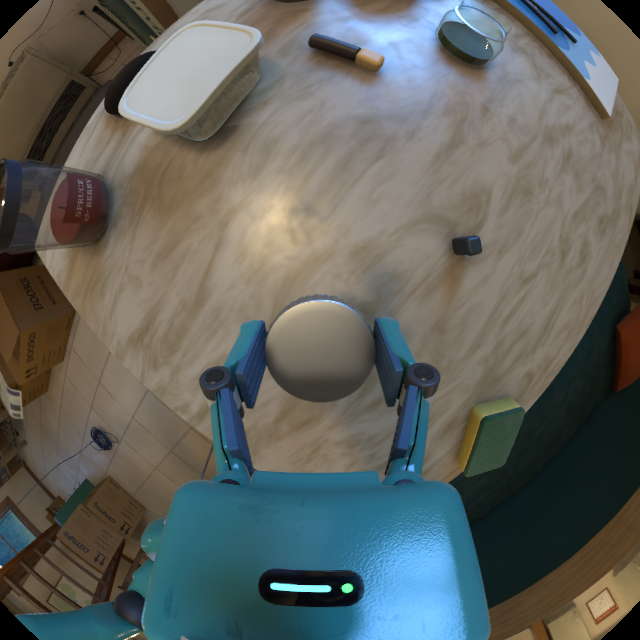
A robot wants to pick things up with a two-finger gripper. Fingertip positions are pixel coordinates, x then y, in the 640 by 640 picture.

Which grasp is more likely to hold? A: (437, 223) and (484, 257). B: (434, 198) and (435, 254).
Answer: A

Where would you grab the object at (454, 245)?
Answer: [[457, 218], [462, 273]]

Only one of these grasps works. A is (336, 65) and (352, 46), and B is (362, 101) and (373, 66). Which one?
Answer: A

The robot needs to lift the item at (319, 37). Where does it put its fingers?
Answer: [[345, 74], [355, 43]]

